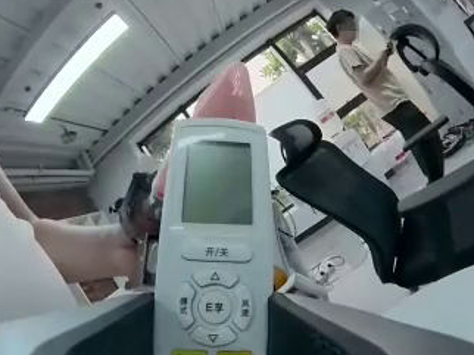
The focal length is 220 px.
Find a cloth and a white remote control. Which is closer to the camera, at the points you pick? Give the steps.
Cloth: pixel (227, 95), depth ≈ 13.1 cm
White remote control: pixel (214, 271), depth ≈ 9.0 cm
Compare the depths: 9.0 < 13.1
Answer: white remote control
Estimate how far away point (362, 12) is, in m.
2.434
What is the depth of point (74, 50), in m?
1.445
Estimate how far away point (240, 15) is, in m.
2.694
